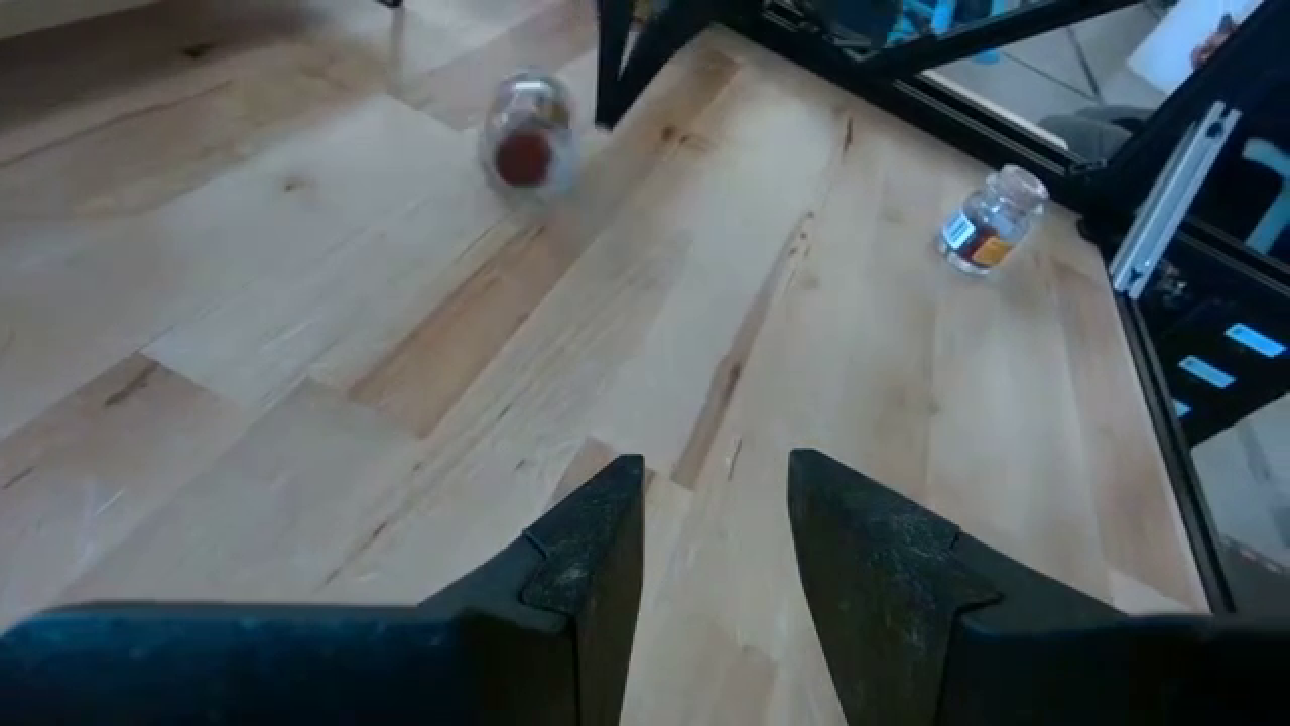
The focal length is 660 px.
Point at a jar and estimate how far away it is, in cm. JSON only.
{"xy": [988, 228], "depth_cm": 39.3}
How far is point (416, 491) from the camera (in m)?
0.20
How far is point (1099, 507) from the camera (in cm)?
30.4
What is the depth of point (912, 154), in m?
0.51
